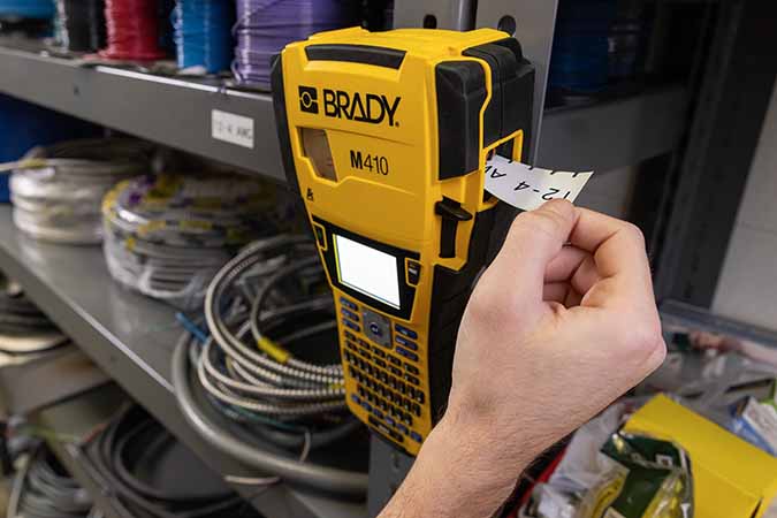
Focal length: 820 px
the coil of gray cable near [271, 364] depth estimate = 70.7 cm.
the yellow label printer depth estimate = 43.3 cm.
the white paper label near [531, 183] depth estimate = 43.0 cm.
